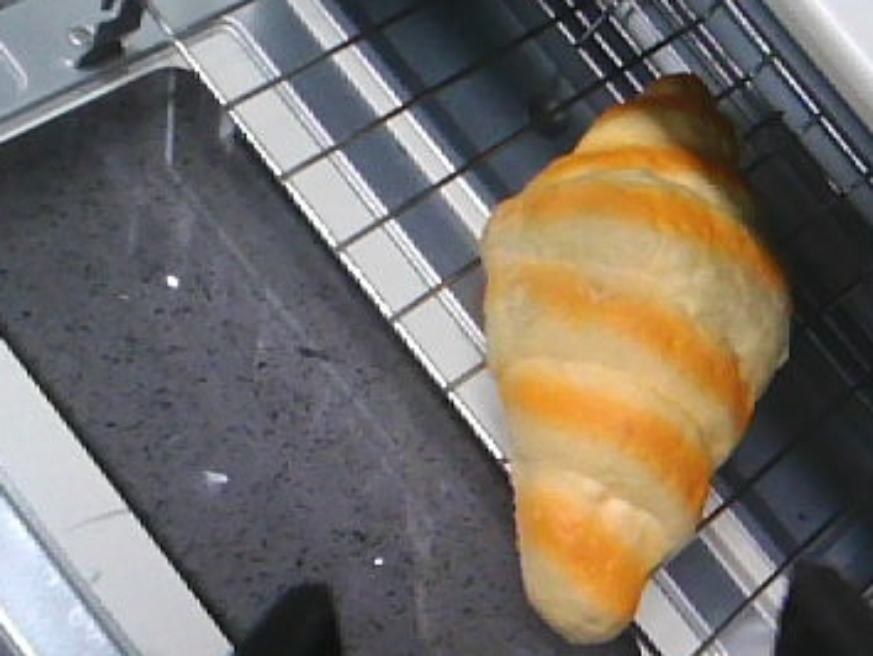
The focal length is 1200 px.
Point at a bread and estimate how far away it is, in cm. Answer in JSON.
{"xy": [637, 289], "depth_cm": 28.4}
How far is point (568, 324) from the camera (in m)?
0.29
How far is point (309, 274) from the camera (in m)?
0.38
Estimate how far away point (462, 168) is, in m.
0.36
